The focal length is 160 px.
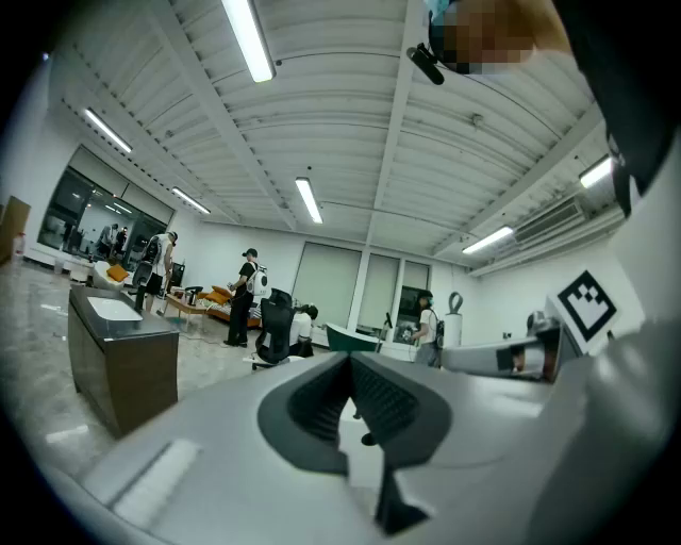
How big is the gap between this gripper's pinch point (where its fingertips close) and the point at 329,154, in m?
2.276

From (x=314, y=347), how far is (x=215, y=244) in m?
4.244

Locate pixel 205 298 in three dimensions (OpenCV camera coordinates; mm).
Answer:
(-3402, 655, 3245)

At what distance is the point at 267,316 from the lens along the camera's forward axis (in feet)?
5.496

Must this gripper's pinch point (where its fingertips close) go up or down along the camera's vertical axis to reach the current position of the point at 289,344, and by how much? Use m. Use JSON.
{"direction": "down", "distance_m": 0.762}

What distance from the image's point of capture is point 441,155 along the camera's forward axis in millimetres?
1405

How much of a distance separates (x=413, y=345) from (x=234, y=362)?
3627 millimetres

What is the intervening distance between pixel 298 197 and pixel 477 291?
4.976 meters

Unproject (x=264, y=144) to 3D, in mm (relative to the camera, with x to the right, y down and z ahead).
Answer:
(-1030, -1686, 1648)

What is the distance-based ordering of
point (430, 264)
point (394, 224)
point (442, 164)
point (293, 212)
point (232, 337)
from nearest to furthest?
point (442, 164) < point (232, 337) < point (394, 224) < point (293, 212) < point (430, 264)

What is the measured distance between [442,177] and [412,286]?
2735 mm

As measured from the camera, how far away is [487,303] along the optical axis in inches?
128.91

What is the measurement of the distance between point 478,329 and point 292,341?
179.63 inches

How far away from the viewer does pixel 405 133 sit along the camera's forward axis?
128.0 centimetres

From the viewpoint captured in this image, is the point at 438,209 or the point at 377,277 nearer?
the point at 438,209

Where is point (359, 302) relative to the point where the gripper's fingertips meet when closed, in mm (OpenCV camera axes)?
(380, 678, 3657)

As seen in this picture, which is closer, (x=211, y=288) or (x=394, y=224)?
(x=394, y=224)

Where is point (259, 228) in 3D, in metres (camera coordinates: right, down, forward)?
(-2.423, -1.275, 4.243)

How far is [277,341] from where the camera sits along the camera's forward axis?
160.9 cm

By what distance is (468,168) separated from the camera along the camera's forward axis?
1.420 meters

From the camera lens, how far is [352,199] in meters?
2.621

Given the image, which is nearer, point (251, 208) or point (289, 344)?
point (289, 344)

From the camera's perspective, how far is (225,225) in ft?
14.077

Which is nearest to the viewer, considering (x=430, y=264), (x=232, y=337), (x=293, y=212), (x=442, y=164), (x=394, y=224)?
(x=442, y=164)

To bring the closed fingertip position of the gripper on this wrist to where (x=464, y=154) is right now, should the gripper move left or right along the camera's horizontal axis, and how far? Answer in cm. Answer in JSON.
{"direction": "right", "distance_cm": 133.3}

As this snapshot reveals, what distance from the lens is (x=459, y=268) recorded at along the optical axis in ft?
12.365

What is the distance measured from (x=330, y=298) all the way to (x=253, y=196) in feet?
9.535
